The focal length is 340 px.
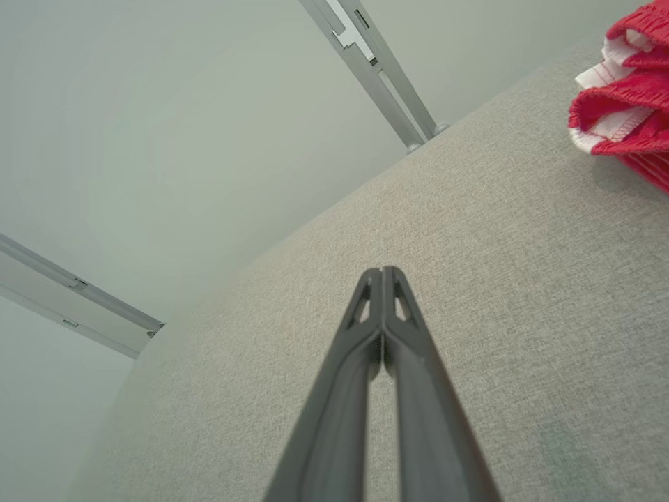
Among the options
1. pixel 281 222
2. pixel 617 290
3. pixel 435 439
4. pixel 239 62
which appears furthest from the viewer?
pixel 281 222

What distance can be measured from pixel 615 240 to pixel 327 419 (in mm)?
195

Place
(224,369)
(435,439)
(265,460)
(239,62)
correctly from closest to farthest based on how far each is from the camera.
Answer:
(435,439), (265,460), (224,369), (239,62)

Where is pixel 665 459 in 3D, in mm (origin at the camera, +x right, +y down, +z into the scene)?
(127, 81, 116)

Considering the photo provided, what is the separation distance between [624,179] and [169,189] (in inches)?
34.55

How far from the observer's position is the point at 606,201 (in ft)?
0.62

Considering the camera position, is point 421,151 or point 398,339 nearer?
point 398,339

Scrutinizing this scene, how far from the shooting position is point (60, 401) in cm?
89.7

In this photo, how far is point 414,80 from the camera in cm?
65.3

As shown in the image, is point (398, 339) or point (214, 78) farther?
point (214, 78)

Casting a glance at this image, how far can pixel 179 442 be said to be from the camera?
35.5cm

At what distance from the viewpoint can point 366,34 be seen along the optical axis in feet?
2.02

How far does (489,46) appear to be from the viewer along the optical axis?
0.60 meters

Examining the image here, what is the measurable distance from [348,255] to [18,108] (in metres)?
0.84

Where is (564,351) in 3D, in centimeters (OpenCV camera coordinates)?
(11.5, 5.1, 16.0)

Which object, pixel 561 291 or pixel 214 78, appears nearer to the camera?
pixel 561 291

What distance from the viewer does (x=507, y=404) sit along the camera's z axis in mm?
166

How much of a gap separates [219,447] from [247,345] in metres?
0.10

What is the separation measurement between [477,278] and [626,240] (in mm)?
85

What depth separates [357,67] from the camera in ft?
2.12

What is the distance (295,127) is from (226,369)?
52.5 centimetres

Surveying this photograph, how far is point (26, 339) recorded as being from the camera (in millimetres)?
913

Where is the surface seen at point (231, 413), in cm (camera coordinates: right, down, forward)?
(-9.2, 14.7, 32.0)
